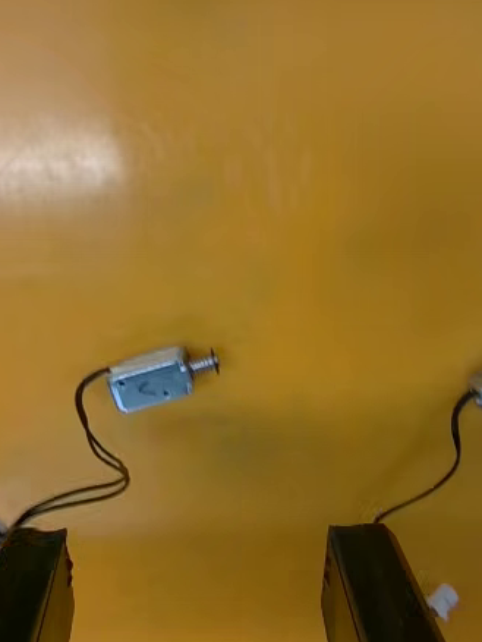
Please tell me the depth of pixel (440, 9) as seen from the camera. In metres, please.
It's roughly 0.135 metres from the lens.
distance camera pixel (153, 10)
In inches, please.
5.3 inches or so.
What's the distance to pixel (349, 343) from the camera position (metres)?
Looks like 0.157 metres.
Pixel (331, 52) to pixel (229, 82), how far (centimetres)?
Just about 2.6 centimetres.
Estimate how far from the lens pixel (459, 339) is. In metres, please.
Maybe 0.157 metres.
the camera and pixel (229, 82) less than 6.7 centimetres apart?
no
